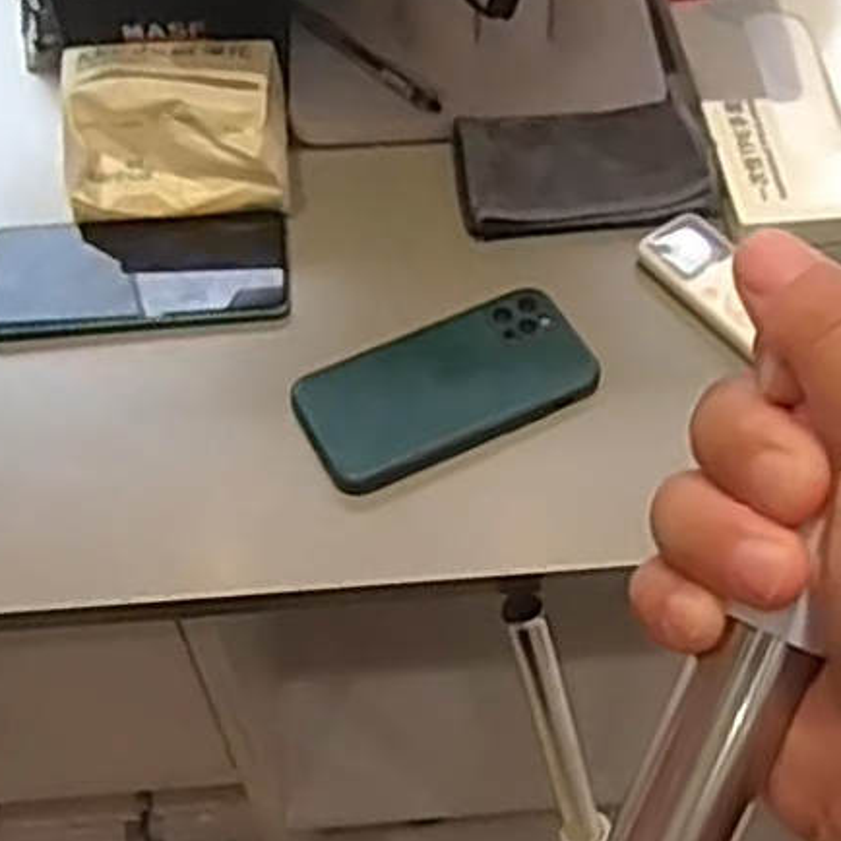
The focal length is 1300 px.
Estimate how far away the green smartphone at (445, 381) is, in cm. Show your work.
Edge pixels: (309, 445), (578, 332)
Real size parallel to the image plane ≈ 14.9 cm
Apparent size = √((578 - 309)² + (445 - 332)²) = 292 px
Distance = focal length × real size / apparent size = 1300 × 14.9 / 292 = 66.3 cm
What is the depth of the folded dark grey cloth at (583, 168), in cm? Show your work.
Edge pixels: (456, 187), (710, 158)
Real size parallel to the image plane ≈ 14.5 cm
Apparent size = √((710 - 456)² + (187 - 158)²) = 256 px
Distance = focal length × real size / apparent size = 1300 × 14.5 / 256 = 73.6 cm
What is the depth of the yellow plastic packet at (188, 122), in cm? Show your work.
Edge pixels: (62, 132), (288, 132)
Real size parallel to the image plane ≈ 12.7 cm
Apparent size = 288 - 62 = 226 px
Distance = focal length × real size / apparent size = 1300 × 12.7 / 226 = 73.1 cm
